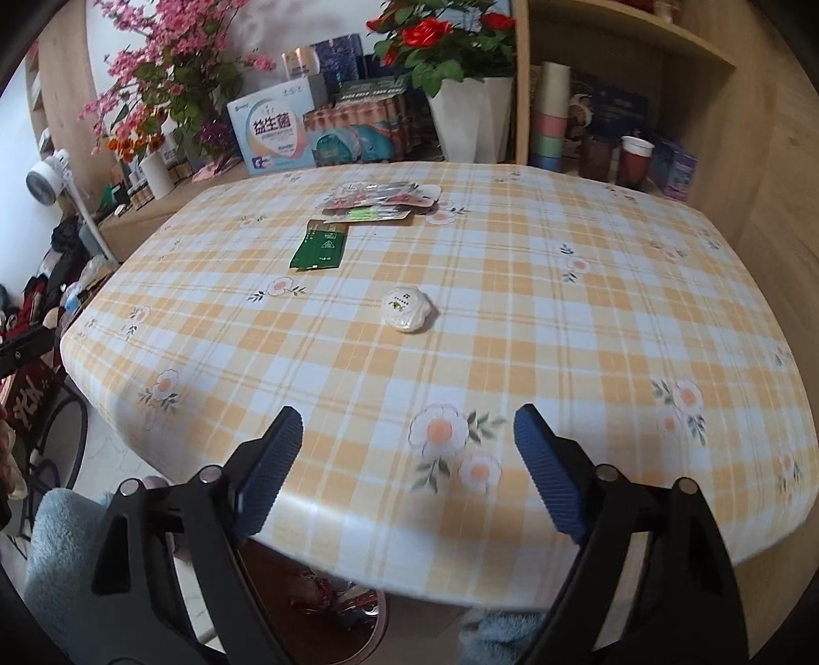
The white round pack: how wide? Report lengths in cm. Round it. approximately 4 cm
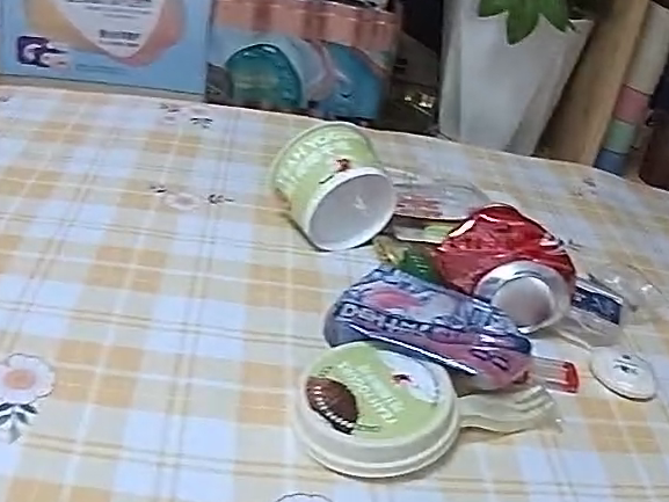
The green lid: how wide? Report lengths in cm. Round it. approximately 8 cm
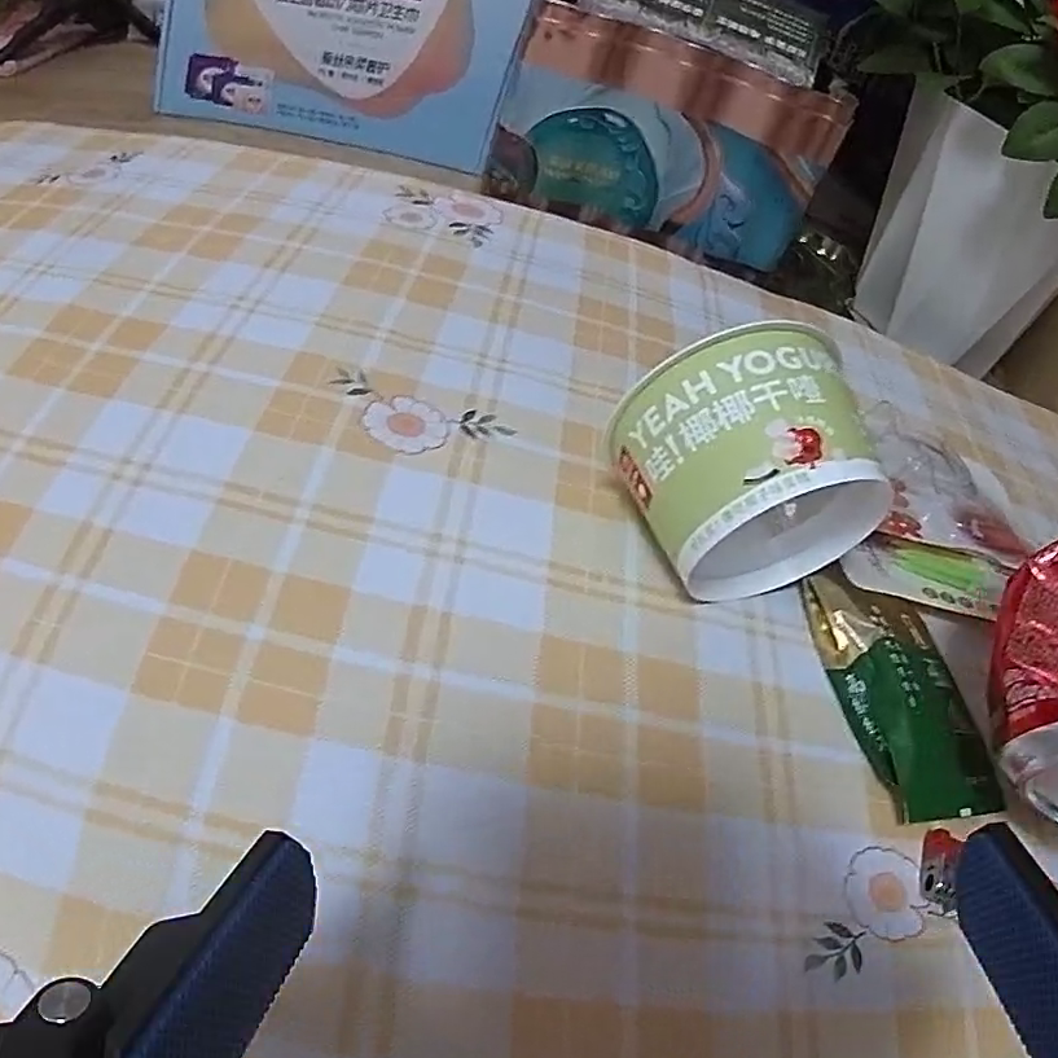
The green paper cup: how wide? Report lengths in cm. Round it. approximately 7 cm
